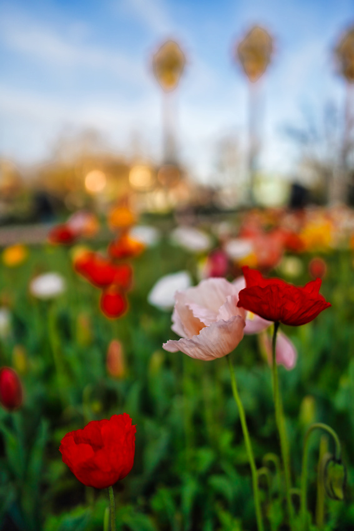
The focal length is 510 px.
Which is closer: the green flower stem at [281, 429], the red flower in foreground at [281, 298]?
the red flower in foreground
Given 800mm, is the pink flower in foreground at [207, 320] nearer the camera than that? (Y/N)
Y
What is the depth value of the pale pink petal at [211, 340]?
390mm
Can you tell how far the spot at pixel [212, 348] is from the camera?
396mm
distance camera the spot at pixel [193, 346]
393mm
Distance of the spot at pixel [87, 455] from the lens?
370mm
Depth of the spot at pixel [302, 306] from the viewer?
392mm
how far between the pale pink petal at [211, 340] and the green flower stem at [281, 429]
124mm
